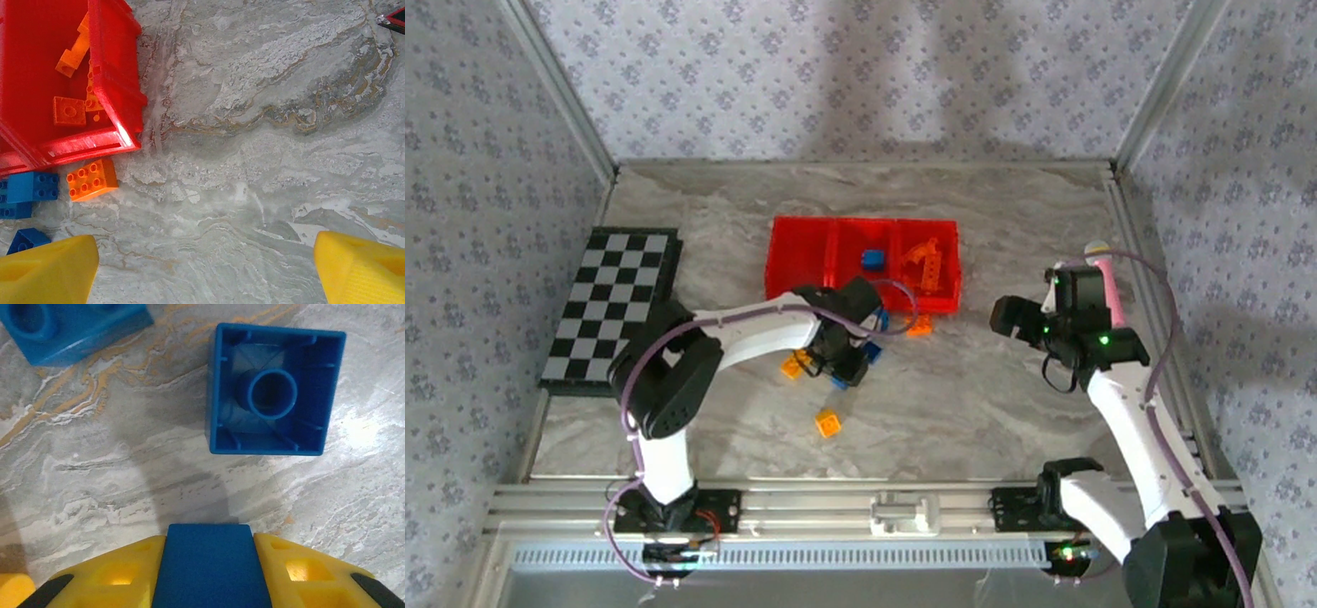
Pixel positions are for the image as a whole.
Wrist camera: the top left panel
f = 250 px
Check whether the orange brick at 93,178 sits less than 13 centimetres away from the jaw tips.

No.

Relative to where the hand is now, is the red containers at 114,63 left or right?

Left.

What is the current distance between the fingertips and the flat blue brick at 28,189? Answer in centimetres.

25.8 centimetres.

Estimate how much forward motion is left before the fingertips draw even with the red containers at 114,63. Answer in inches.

6.7 inches.

